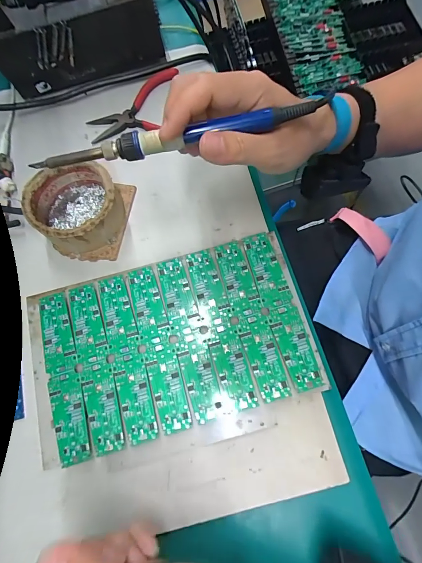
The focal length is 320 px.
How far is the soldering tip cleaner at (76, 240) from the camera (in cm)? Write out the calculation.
Opposite edges: (20, 202), (133, 202)
Physical span ~ 11.0 cm
Span in the image = 133 - 20 = 113 px
Distance = focal length * physical span / span in the image = 320 * 11.0 / 113 = 31.2 cm
